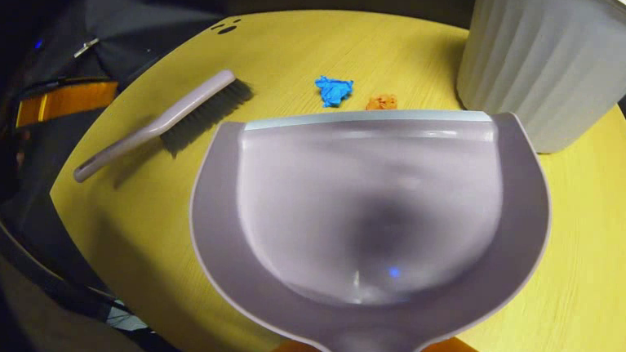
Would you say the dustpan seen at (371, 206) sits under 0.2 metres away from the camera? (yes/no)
yes
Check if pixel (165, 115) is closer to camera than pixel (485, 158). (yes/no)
no
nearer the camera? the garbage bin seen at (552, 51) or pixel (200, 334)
garbage bin seen at (552, 51)
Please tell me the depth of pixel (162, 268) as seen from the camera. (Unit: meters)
0.221
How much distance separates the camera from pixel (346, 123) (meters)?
0.172
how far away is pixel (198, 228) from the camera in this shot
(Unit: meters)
0.139
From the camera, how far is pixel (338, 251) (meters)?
0.151
